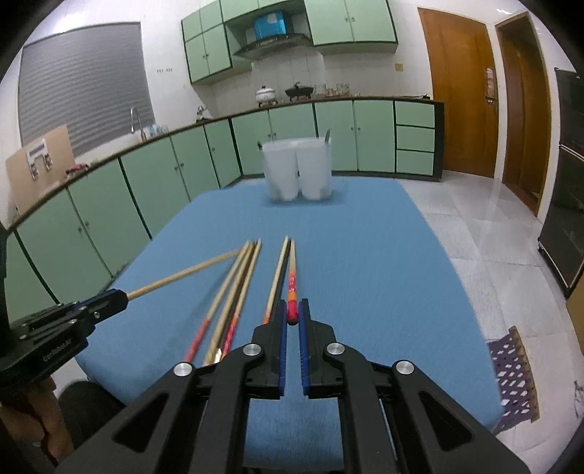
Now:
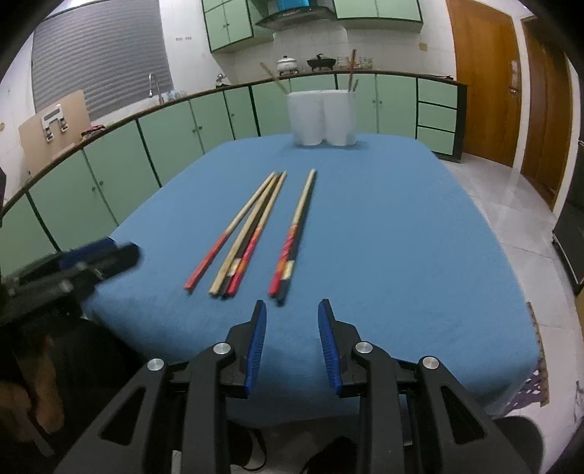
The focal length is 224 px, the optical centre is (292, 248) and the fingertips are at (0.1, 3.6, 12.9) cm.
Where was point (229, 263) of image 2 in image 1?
[212, 353]
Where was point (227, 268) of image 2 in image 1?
[210, 359]
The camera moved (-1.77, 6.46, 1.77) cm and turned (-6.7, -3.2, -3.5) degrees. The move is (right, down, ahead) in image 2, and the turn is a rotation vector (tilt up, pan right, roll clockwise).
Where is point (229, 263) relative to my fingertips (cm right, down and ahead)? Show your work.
Same point in image 1: (212, 353)
Lens distortion: too large to triangulate
Depth ≈ 19.7 cm
Right of the camera ≈ -5.7 cm
Down from the camera ≈ 1.4 cm
Offset = (right, down, depth) - fingertips = (-5.7, 1.4, 19.7) - (0.1, 3.6, 12.9) = (-5.8, -2.2, 6.8) cm
Would the fingertips close on that exact spot? no
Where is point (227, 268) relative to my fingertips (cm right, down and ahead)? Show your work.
Same point in image 1: (210, 359)
Lens distortion: too large to triangulate
Depth ≈ 19.2 cm
Right of the camera ≈ -5.8 cm
Down from the camera ≈ 1.8 cm
Offset = (right, down, depth) - fingertips = (-5.8, 1.8, 19.2) - (0.1, 3.6, 12.9) = (-5.9, -1.8, 6.3) cm
Would the fingertips close on that exact spot? no
